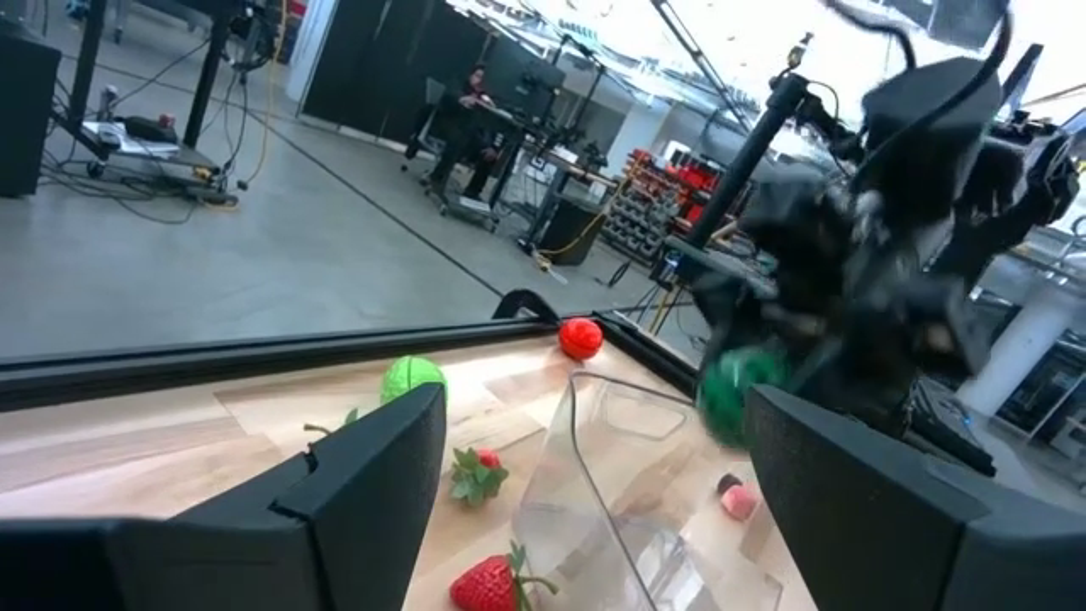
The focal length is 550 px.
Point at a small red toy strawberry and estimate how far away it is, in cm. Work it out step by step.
Position in the image: (481, 474)
Edges: (451, 476), (504, 480)
Size in the image = sqrt((504 - 451)^2 + (480 - 476)^2) = 53 px
Real size ≈ 3.2 cm
Depth = focal length * real size / size in the image = 550 * 3.2 / 53 = 33.2 cm
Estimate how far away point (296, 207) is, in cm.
277.9
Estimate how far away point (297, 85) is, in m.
4.075
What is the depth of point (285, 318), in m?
1.906
